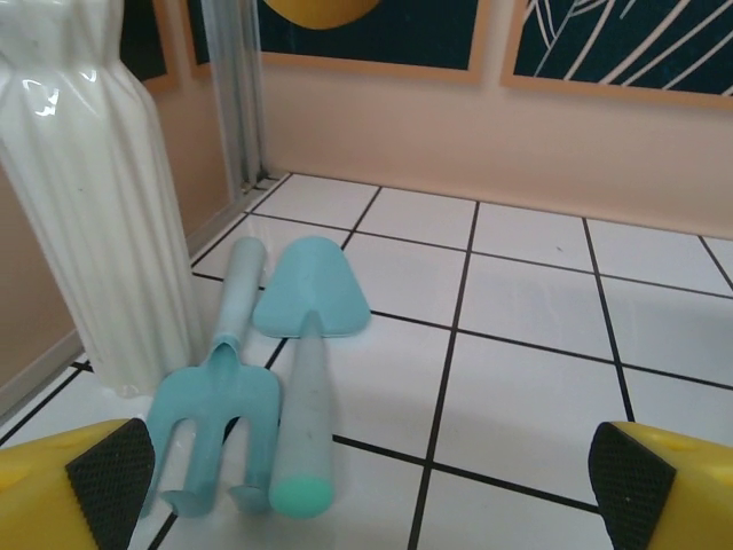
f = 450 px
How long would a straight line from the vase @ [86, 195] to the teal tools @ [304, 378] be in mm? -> Roughly 125mm.
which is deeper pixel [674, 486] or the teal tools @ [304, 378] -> The teal tools @ [304, 378].
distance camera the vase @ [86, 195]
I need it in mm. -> Roughly 173mm.
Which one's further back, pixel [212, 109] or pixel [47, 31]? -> Pixel [212, 109].
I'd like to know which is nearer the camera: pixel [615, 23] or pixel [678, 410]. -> Pixel [678, 410].
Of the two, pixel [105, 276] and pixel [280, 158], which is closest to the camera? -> Pixel [105, 276].
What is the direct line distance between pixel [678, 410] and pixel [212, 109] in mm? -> Roughly 469mm.
